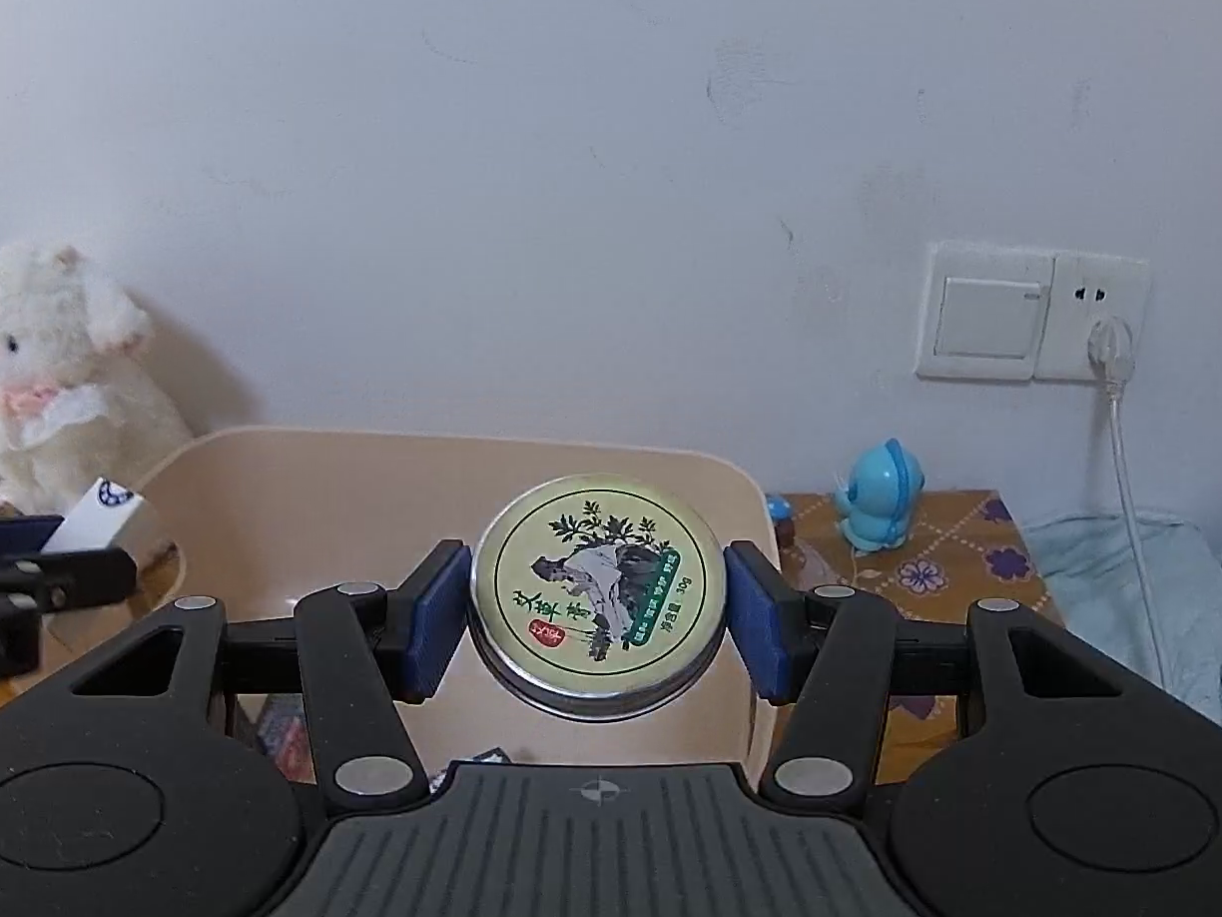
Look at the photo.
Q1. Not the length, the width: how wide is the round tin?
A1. 4.4 centimetres.

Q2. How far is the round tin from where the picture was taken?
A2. 12.8 centimetres.

